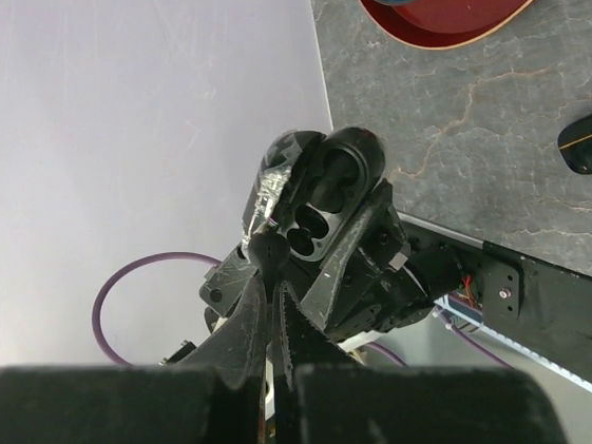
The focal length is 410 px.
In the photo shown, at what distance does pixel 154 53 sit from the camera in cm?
59.5

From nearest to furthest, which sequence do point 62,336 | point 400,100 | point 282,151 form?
point 282,151, point 400,100, point 62,336

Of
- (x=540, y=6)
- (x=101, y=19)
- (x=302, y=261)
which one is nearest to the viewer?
(x=302, y=261)

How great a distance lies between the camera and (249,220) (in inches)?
6.45

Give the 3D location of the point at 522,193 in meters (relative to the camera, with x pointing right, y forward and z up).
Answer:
(0.222, 0.411, 0.028)

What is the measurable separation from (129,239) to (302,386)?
2.177 ft

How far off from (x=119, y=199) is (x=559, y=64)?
1.870 ft

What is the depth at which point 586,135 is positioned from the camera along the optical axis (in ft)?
1.049

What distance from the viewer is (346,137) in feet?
0.479

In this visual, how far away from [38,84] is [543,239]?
636mm

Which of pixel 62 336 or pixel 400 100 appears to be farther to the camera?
pixel 62 336

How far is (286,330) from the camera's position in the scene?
93mm

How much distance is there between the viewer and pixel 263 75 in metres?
0.679

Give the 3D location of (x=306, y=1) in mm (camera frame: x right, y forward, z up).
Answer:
(15, 626, 334)

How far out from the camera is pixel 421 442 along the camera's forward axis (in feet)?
0.099

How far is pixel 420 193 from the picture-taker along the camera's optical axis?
0.547 m

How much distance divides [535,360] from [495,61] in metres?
0.327

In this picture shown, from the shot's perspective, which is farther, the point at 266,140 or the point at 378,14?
the point at 266,140

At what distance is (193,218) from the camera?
68.8 centimetres

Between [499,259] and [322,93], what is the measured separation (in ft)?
1.269

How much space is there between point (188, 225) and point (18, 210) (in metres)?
0.247

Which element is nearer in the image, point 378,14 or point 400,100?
point 378,14

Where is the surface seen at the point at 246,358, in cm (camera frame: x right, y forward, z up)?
(-0.9, 7.8, -2.6)
